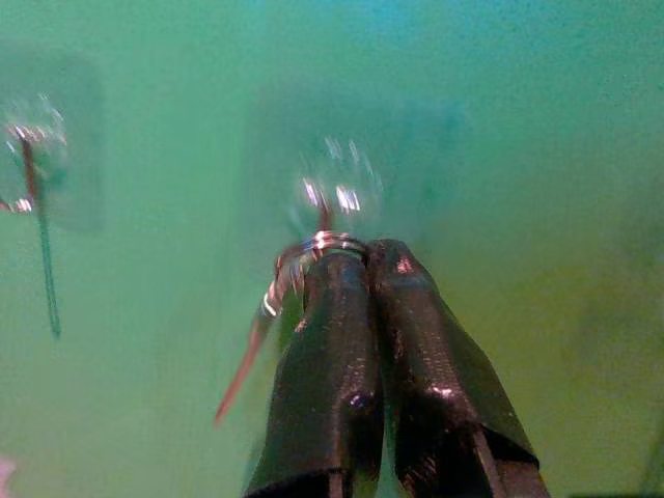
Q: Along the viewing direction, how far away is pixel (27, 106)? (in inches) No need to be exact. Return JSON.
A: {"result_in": 4}
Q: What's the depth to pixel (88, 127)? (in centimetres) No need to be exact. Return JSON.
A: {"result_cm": 11}
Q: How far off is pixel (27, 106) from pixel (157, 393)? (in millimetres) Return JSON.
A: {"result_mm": 88}
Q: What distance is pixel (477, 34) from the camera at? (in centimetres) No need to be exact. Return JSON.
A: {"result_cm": 9}
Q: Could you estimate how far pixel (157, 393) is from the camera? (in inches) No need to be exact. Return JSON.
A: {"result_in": 5}
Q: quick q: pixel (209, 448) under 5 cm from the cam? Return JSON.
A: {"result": false}
